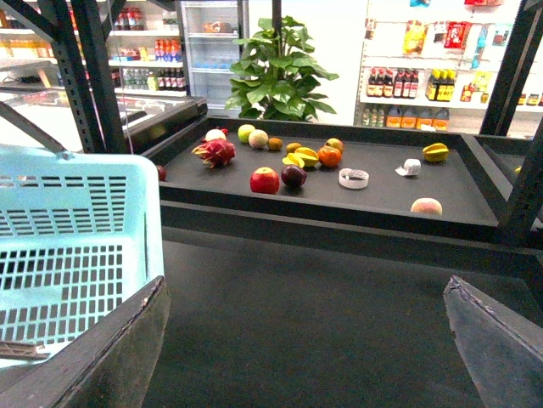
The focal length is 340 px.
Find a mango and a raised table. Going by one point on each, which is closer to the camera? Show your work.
Mango: pixel (426, 207), depth ≈ 88.8 cm
Raised table: pixel (374, 196), depth ≈ 102.6 cm
Comparison: 88.8 < 102.6
Answer: mango
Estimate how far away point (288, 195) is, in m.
1.038
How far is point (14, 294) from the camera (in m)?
0.491
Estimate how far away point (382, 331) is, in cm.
60.9
